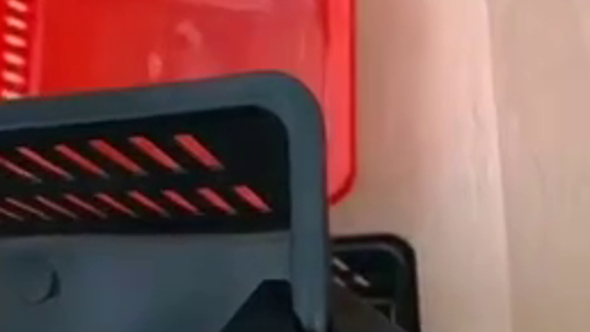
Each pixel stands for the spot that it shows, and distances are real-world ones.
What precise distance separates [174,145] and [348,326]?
4.0cm

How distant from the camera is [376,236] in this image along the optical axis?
22.7 centimetres

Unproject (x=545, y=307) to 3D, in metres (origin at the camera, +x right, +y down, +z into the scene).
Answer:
(0.070, 0.040, 0.213)

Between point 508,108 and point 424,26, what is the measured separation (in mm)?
38

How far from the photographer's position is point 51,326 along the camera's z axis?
0.492 ft

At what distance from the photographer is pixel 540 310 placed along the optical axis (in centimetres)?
21.4

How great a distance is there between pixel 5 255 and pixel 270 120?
0.281 feet

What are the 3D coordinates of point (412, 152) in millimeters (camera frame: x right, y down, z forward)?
(36, -4, 234)

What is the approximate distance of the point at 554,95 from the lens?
22.3cm

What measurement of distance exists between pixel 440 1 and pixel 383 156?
0.05m

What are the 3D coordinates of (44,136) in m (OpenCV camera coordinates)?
(-0.038, -0.004, 0.109)

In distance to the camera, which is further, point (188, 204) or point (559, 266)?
point (559, 266)

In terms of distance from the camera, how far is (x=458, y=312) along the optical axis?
0.22 m

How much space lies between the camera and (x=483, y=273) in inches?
8.68

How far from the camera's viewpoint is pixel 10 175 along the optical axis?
0.12 metres

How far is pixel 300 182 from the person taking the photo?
0.09 m

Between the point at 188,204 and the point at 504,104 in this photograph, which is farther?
the point at 504,104

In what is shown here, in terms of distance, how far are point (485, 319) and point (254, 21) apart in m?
0.12

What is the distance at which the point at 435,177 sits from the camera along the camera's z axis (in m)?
0.23

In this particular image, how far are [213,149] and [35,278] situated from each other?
0.07 meters
